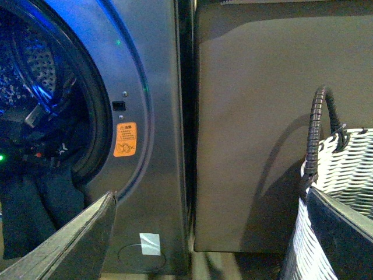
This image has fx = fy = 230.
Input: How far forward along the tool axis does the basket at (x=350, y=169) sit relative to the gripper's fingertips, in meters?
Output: approximately 0.189 meters
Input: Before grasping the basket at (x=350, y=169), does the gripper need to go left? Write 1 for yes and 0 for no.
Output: 0
